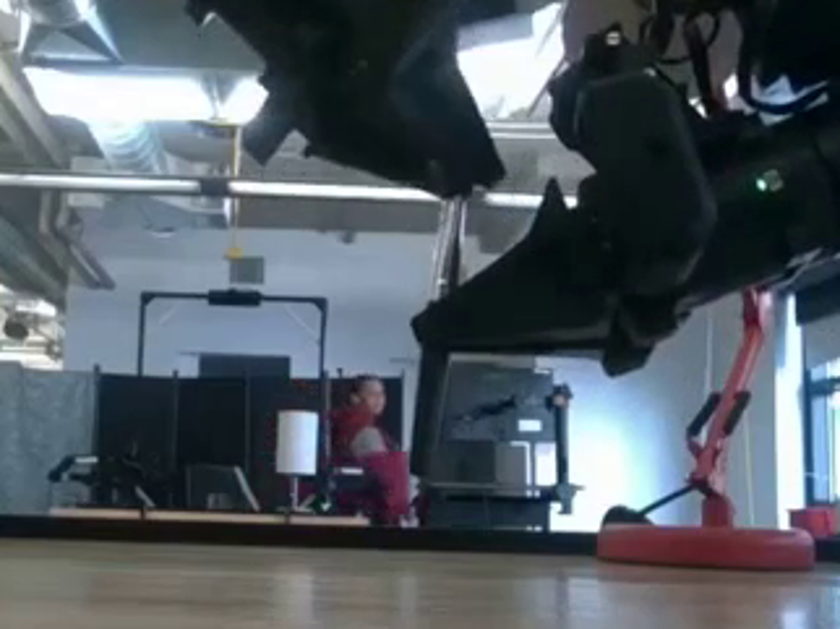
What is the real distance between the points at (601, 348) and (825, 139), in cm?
10.7
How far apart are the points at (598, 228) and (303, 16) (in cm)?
14.0
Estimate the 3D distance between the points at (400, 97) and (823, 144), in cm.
15.2
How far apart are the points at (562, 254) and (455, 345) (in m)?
0.058
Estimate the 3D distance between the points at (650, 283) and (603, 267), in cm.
3.8
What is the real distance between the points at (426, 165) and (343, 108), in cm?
4.6
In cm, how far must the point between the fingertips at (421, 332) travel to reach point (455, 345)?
1.5
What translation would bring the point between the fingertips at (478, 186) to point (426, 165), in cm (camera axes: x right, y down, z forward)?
-2.3, -1.1, 0.6
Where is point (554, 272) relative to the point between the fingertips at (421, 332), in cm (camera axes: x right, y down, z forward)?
4.7, -2.0, -3.1
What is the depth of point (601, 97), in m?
0.258
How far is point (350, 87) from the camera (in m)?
0.387
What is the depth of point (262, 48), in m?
0.348
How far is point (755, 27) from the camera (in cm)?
31.9
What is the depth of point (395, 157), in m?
0.387
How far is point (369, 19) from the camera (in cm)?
28.7
